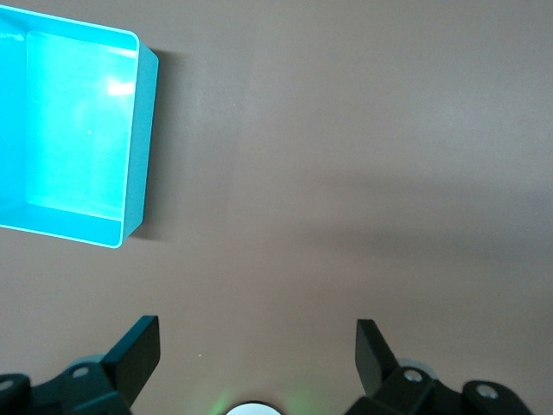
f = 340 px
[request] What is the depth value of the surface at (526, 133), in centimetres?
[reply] The camera is 58.0 centimetres from the surface at (526, 133).
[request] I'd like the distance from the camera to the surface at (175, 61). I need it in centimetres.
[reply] 56.5 centimetres.
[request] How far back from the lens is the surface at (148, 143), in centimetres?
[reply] Estimated at 58.6 centimetres.
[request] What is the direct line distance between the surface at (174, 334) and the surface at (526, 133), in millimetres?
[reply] Around 755 millimetres, point to point.
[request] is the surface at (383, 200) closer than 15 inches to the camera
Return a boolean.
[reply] false
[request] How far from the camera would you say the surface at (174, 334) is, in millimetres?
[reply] Somewhere near 671 millimetres.
